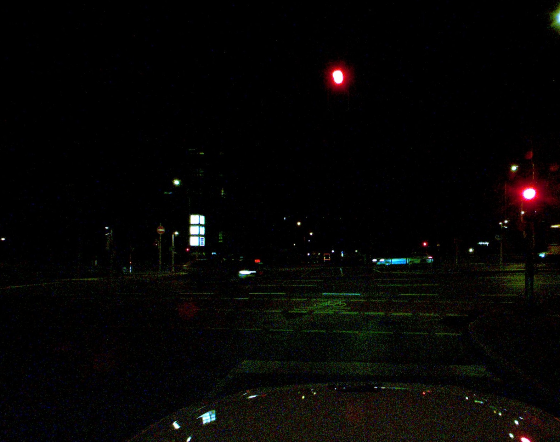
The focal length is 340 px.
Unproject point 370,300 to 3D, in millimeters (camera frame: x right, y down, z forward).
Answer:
(2984, 2635, 10966)

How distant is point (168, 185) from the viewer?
216 feet

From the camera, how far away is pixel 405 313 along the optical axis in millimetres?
8462

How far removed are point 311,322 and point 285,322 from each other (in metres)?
0.59

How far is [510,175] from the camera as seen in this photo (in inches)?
1792

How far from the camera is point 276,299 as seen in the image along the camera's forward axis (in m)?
11.7

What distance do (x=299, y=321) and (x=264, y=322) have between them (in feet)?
2.56

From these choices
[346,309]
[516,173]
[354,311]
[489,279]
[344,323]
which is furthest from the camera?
[516,173]

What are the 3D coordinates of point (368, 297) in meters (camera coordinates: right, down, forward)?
(3.15, 2.72, 11.81)

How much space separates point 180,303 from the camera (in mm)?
11591

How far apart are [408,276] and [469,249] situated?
1655 inches

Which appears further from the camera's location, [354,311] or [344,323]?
[354,311]

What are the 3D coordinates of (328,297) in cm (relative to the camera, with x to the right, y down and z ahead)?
(175, 276, 1235)

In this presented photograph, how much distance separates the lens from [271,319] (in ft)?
27.0

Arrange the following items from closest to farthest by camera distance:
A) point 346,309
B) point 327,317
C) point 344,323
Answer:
point 344,323 < point 327,317 < point 346,309

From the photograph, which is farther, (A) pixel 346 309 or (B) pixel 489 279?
(B) pixel 489 279

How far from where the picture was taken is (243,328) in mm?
7290

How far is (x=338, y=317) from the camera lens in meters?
8.09

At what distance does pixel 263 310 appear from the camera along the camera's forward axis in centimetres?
949

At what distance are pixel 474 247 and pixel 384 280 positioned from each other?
45.6 m

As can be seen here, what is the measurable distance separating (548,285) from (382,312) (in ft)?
33.8

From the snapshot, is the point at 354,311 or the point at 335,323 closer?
the point at 335,323

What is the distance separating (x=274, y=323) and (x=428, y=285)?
10.1m
